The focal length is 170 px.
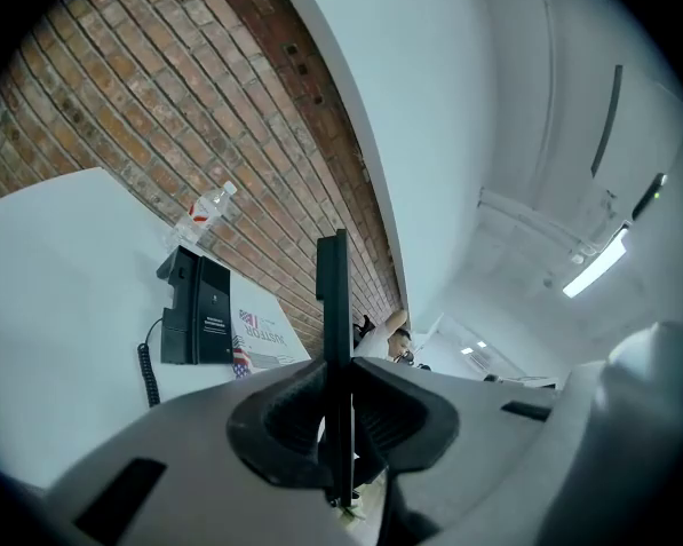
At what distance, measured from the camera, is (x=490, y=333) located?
7.098 feet

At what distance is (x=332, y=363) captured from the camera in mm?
97

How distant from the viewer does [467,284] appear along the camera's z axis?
8.747 feet

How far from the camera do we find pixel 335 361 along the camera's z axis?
97 mm

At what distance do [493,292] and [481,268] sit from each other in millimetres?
469

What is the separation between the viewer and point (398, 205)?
30.88 inches

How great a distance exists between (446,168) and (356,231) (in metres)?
0.687

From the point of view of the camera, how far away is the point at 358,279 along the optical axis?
3.873ft

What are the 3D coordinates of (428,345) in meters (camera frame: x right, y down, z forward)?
(3.222, 2.647, 5.750)

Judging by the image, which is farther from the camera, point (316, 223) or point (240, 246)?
point (316, 223)

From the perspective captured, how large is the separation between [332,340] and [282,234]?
636 millimetres

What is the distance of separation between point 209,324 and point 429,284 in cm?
205.3

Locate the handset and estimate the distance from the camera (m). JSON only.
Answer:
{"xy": [332, 316], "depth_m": 0.104}

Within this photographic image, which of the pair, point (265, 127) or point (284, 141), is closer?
point (265, 127)

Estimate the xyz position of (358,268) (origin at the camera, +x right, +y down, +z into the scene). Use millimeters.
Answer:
(111, -30, 1107)

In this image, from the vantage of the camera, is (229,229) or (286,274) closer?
(229,229)

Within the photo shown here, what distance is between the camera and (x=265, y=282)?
73.0 centimetres

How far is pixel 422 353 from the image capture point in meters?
5.702
